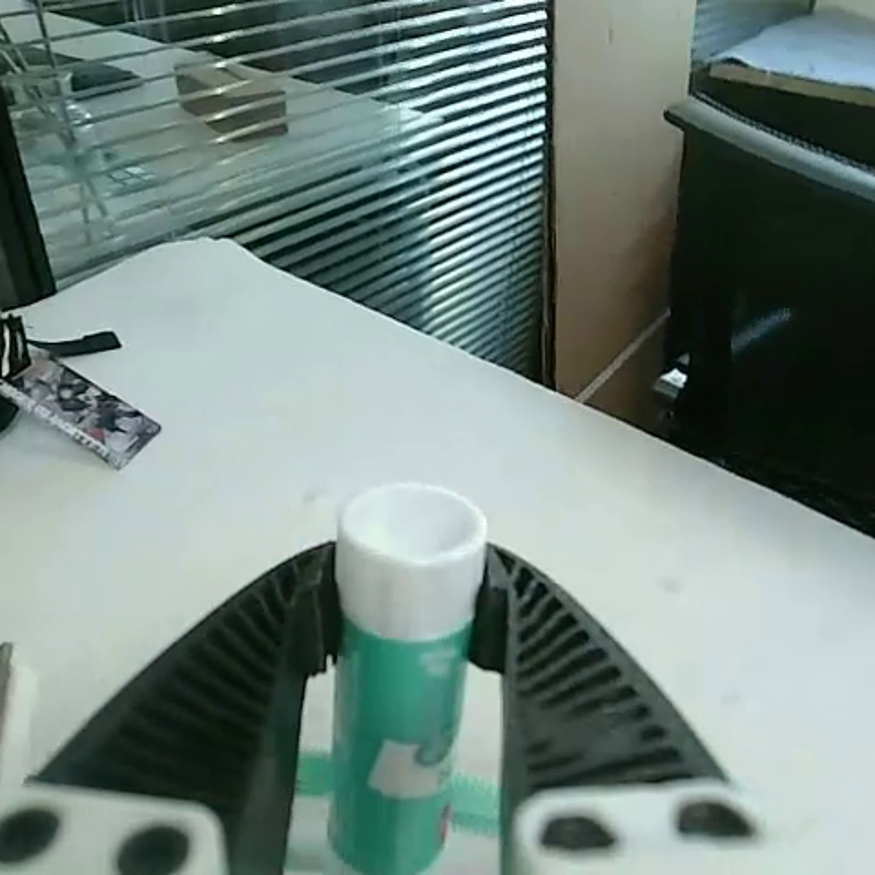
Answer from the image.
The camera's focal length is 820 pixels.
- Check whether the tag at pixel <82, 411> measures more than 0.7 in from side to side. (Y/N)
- Y
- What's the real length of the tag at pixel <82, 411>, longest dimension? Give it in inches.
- Estimated 3.8 in.
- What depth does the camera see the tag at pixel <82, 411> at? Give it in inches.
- Roughly 21.9 in.
